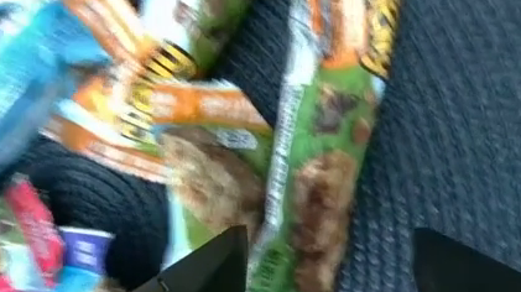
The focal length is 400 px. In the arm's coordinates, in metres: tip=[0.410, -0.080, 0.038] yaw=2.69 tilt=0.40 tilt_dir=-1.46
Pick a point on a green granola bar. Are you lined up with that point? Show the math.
Green granola bar: at (323, 182)
Spot straight below the gripper: (332, 241)
Error right in the picture: about -0.002 m
Error up in the picture: about 0.016 m
Picture right, in the arm's axes = (cos(yaw), sin(yaw)) = (cos(2.69), sin(2.69)) = (-0.900, 0.436)
Picture up, in the arm's axes = (-sin(yaw), cos(yaw)) = (-0.436, -0.900)
Move = error right * picture right + error up * picture up = -0.002 * (-0.900, 0.436) + 0.016 * (-0.436, -0.900) = (-0.005, -0.015) m
Target = tip + move = (0.410, -0.080) + (-0.005, -0.015) = (0.405, -0.095) m
Distance to move = sqrt((-0.005)^2 + (-0.015)^2) = 0.016 m
Lined up (within 0.02 m)? 0.016 < 0.02, so yes
